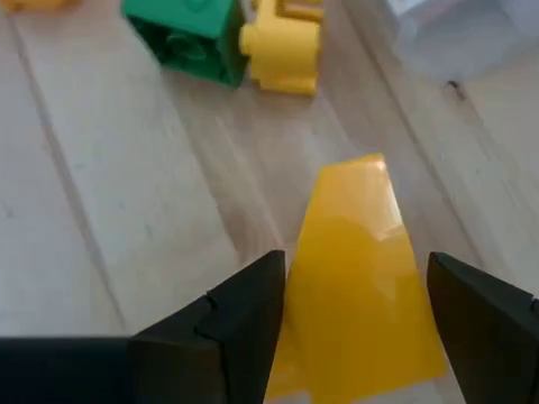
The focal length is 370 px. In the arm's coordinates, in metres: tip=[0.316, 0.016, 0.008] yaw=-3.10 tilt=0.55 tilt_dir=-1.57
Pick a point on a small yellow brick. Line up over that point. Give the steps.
Small yellow brick: at (361, 274)
Going straight down, the gripper lands at: (358, 265)
Gap right in the image ≈ 0.000 m
Gap up in the image ≈ -0.002 m
Image right, in the arm's axes = (cos(yaw), sin(yaw)) = (cos(-3.10), sin(-3.10)) = (-0.999, -0.042)
Image up, in the arm's axes = (-sin(yaw), cos(yaw)) = (0.042, -0.999)
Move = gap right * image right + gap up * image up = 0.000 * (-0.999, -0.042) + (-0.002) * (0.042, -0.999) = (0.000, 0.002) m
Target = tip + move = (0.316, 0.016) + (0.000, 0.002) = (0.316, 0.018) m
Distance to move = sqrt(0.000^2 + 0.002^2) = 0.002 m
Lined up to begin with (within 0.02 m)? 0.002 < 0.02, so yes
